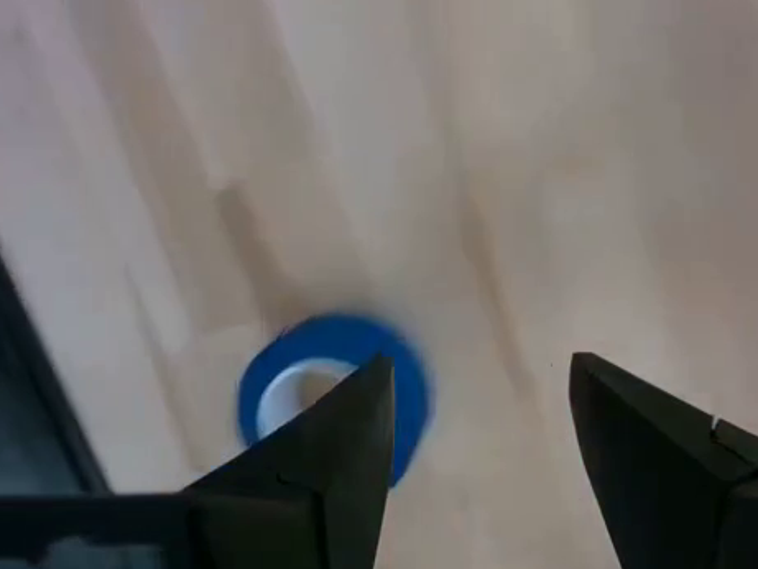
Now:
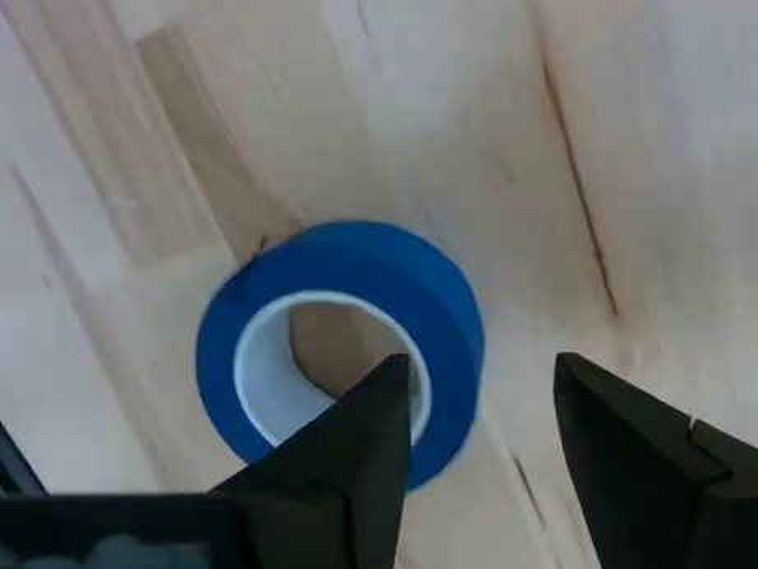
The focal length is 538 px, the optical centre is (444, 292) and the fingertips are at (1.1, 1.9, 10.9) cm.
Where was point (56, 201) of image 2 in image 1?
[149, 287]
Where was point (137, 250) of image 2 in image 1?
[200, 322]
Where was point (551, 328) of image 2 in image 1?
[478, 393]
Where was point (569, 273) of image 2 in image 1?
[491, 355]
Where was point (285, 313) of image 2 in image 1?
[299, 373]
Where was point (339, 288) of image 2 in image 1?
[335, 356]
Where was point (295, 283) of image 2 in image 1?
[307, 356]
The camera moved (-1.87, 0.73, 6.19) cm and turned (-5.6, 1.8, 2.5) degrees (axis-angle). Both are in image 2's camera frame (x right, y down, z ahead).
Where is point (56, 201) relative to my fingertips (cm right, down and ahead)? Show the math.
Same point in image 1: (149, 287)
Lens distortion: small
Corrected for the turn = (149, 287) rotated by (5.6, -1.8, -2.5) degrees = (124, 247)
Disparity in x = 124 - 56 = 68 px
Pixels from centre = 124 - 444 = -320 px
Depth = (focal length * move right - pixels from centre * move ahead) / disparity = (538 * (-1.87) - (-320) * 6.19) / 68 = (-1006.06 - (-1980.8)) / 68 = 974.74 / 68 = 14.3 cm
Right of the camera = (x - centre x) * depth / focal length = (56 - 444) * 14.3 / 538 = -10.3 cm
Down from the camera = (y - centre y) * depth / focal length = (201 - 292) * 14.3 / 538 = -2.4 cm
From the fingertips = (right, down, depth) - fingertips = (-10.3, -2.4, 14.3) - (1.1, 1.9, 10.9) = (-11.4, -4.3, 3.4) cm
Between the fingers? no
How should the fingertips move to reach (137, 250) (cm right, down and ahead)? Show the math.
Same point in image 1: (200, 322)
Lens distortion: small
Corrected for the turn = (200, 322) rotated by (5.6, -1.8, -2.5) degrees = (180, 281)
Disparity in x = 180 - 137 = 43 px
Pixels from centre = 180 - 444 = -264 px
Depth = (focal length * move right - pixels from centre * move ahead) / disparity = (538 * (-1.87) - (-264) * 6.19) / 43 = (-1006.06 - (-1634.16)) / 43 = 628.1 / 43 = 14.6 cm
Right of the camera = (x - centre x) * depth / focal length = (137 - 444) * 14.6 / 538 = -8.3 cm
Down from the camera = (y - centre y) * depth / focal length = (250 - 292) * 14.6 / 538 = -1.1 cm
From the fingertips = (right, down, depth) - fingertips = (-8.3, -1.1, 14.6) - (1.1, 1.9, 10.9) = (-9.4, -3.0, 3.7) cm
Between the fingers? no
